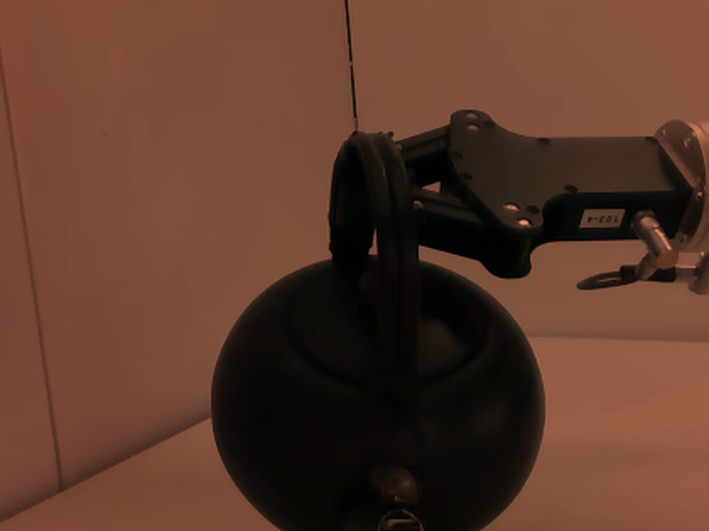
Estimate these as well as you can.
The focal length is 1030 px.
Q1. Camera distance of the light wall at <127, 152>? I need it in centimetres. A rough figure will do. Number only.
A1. 68

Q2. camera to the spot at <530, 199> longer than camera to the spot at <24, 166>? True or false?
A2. false

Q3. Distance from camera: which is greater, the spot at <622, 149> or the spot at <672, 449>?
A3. spot at <672, 449>

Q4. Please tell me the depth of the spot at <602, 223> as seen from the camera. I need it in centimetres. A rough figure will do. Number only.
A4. 38

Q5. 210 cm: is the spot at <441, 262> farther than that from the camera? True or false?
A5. false

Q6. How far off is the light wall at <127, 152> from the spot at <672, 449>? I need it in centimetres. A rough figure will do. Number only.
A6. 39

